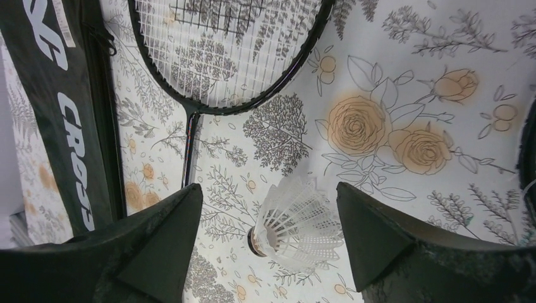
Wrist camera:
(1) Fingertips: closer than 24 cm to the bag seen at x=62, y=120?
Solution: no
(2) What about the shuttlecock seen at x=294, y=225, within 20 cm of the jaw tips?
Solution: yes
